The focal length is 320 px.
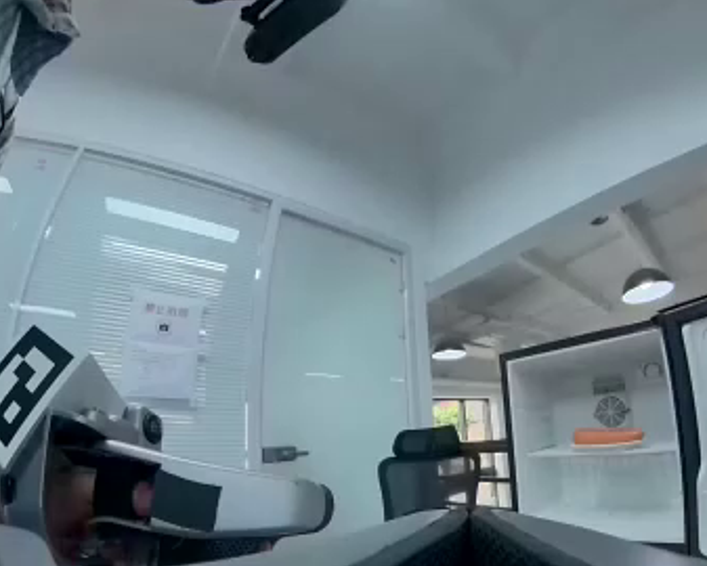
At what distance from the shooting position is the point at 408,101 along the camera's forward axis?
2.776m

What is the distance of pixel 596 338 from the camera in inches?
19.69

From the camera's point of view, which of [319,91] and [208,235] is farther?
[319,91]

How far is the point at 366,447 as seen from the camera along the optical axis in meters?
1.642

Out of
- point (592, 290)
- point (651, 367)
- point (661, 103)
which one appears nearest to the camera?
point (651, 367)

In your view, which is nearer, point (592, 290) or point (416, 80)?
point (416, 80)

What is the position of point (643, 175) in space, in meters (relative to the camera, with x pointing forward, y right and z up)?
(1.095, 1.276, 0.607)

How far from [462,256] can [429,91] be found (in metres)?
1.556

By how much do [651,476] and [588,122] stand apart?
186.4cm

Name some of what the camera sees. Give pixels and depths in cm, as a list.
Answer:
- orange food (609, 434): 45.5 cm

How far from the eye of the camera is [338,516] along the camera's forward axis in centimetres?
140.9

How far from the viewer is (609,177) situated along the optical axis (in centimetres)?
124.5

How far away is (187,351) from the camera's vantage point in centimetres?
147.1

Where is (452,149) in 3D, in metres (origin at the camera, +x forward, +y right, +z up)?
(2.544, 0.741, 1.124)

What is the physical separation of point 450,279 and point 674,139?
62.88 inches

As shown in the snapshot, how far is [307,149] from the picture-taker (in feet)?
7.416

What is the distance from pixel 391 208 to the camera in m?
2.418

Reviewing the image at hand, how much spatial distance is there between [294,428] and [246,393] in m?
0.289
